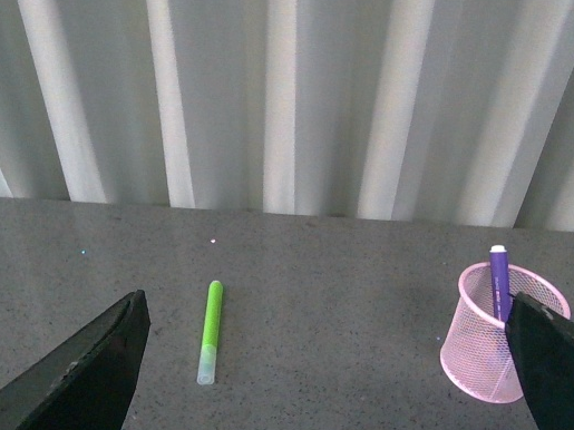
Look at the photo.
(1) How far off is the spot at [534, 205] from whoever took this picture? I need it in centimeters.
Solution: ~69.1 centimeters.
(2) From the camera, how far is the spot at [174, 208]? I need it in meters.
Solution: ~0.680 meters.
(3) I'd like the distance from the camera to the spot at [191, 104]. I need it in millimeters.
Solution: ~588 millimeters.
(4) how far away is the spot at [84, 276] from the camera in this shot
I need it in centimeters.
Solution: ~53.3 centimeters.
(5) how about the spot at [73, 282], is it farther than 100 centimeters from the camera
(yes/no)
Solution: No.
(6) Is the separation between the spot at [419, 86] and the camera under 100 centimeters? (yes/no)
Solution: Yes.
